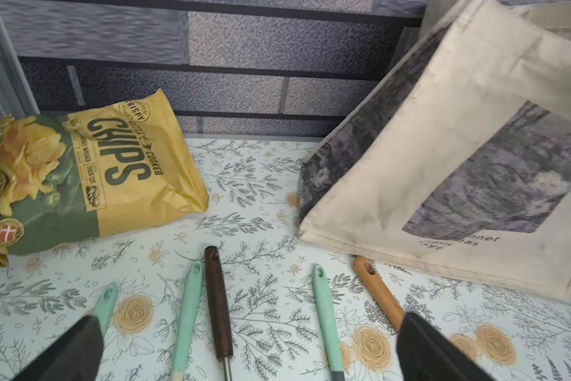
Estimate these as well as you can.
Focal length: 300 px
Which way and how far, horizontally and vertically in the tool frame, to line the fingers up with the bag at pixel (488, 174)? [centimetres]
Right: 22.4 centimetres, down: 5.1 centimetres.
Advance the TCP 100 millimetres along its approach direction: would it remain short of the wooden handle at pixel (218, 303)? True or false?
True.
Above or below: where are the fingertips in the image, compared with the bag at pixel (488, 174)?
Below.
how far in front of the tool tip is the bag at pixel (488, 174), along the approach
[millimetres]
179 millimetres.
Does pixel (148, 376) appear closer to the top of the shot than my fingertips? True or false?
False.
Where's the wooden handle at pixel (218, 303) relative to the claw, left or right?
Left.
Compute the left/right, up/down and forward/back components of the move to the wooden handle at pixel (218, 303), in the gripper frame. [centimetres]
Left: 2.9 centimetres, down: 19.3 centimetres, forward: 16.3 centimetres.
